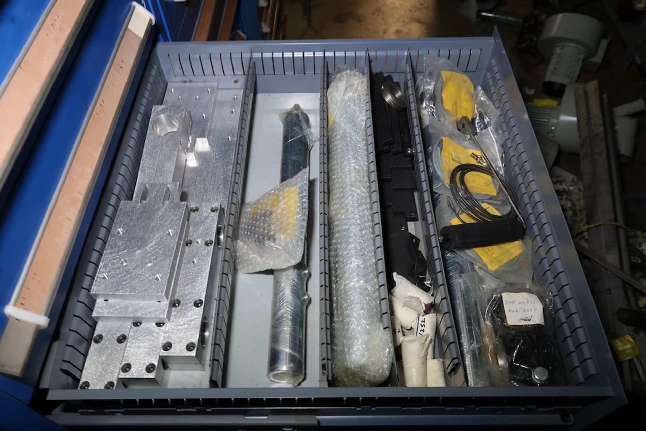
Which sits further from the lens, the wooden plank at [599, 207] or the aluminum machined plate at [193, 290]?
Options: the aluminum machined plate | the wooden plank
Answer: the wooden plank
Does the yellow plastic tag at [496, 250] measure less than 10 centimeters from side to side?
Options: No | Yes
Answer: Yes
Edge to edge, how wide is the yellow labeled package at [274, 227]?
Options: 10.2 centimeters | 3.6 centimeters | 6.0 centimeters | 17.3 centimeters
Answer: 10.2 centimeters
